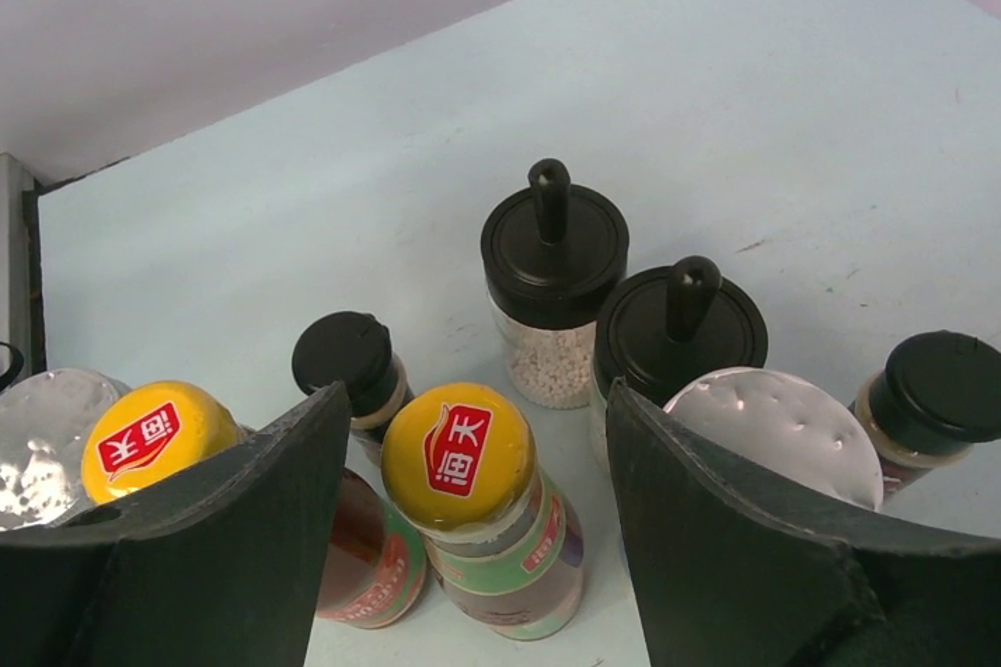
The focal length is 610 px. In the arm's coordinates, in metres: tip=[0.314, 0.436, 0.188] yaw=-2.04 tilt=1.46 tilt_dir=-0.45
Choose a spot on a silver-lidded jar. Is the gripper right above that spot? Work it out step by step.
Silver-lidded jar: at (16, 488)
Spot straight below the gripper: (530, 554)
Gap right in the image: about -0.144 m
Gap up in the image: about -0.009 m, after correcting for the viewing angle (in raw pixels, the point is above the landing spot)
Image right, in the arm's axes = (cos(yaw), sin(yaw)) = (cos(-2.04), sin(-2.04)) = (-0.452, -0.892)
Image up, in the arm's axes = (-sin(yaw), cos(yaw)) = (0.892, -0.452)
Move = gap right * image right + gap up * image up = -0.144 * (-0.452, -0.892) + (-0.009) * (0.892, -0.452) = (0.057, 0.133) m
Goal = tip + move = (0.314, 0.436) + (0.057, 0.133) = (0.371, 0.569) m
Length of the move = sqrt(0.057^2 + 0.133^2) = 0.145 m
Lined up (within 0.02 m)? 0.145 >= 0.02, so no
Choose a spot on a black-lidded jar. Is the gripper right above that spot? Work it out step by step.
Black-lidded jar: at (342, 352)
Spot straight below the gripper: (530, 554)
Gap right in the image: about -0.063 m
Gap up in the image: about 0.056 m
Image right, in the arm's axes = (cos(yaw), sin(yaw)) = (cos(-2.04), sin(-2.04)) = (-0.452, -0.892)
Image up, in the arm's axes = (-sin(yaw), cos(yaw)) = (0.892, -0.452)
Move = gap right * image right + gap up * image up = -0.063 * (-0.452, -0.892) + 0.056 * (0.892, -0.452) = (0.078, 0.031) m
Goal = tip + move = (0.314, 0.436) + (0.078, 0.031) = (0.392, 0.467) m
Length of the move = sqrt(0.078^2 + 0.031^2) = 0.084 m
Lined up (within 0.02 m)? 0.084 >= 0.02, so no
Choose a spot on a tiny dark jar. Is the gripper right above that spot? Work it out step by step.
Tiny dark jar: at (941, 404)
Spot straight below the gripper: (530, 554)
Gap right in the image: about 0.147 m
Gap up in the image: about 0.020 m
Image right, in the arm's axes = (cos(yaw), sin(yaw)) = (cos(-2.04), sin(-2.04)) = (-0.452, -0.892)
Image up, in the arm's axes = (-sin(yaw), cos(yaw)) = (0.892, -0.452)
Move = gap right * image right + gap up * image up = 0.147 * (-0.452, -0.892) + 0.020 * (0.892, -0.452) = (-0.049, -0.140) m
Goal = tip + move = (0.314, 0.436) + (-0.049, -0.140) = (0.265, 0.296) m
Length of the move = sqrt((-0.049)^2 + (-0.140)^2) = 0.148 m
Lined up (within 0.02 m)? 0.148 >= 0.02, so no
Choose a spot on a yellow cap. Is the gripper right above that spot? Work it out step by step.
Yellow cap: at (164, 428)
Spot straight below the gripper: (530, 554)
Gap right in the image: about -0.068 m
Gap up in the image: about -0.011 m, after correcting for the viewing angle (in raw pixels, the point is above the landing spot)
Image right, in the arm's axes = (cos(yaw), sin(yaw)) = (cos(-2.04), sin(-2.04)) = (-0.452, -0.892)
Image up, in the arm's axes = (-sin(yaw), cos(yaw)) = (0.892, -0.452)
Move = gap right * image right + gap up * image up = -0.068 * (-0.452, -0.892) + (-0.011) * (0.892, -0.452) = (0.021, 0.066) m
Goal = tip + move = (0.314, 0.436) + (0.021, 0.066) = (0.335, 0.502) m
Length of the move = sqrt(0.021^2 + 0.066^2) = 0.069 m
Lined up (within 0.02 m)? 0.069 >= 0.02, so no
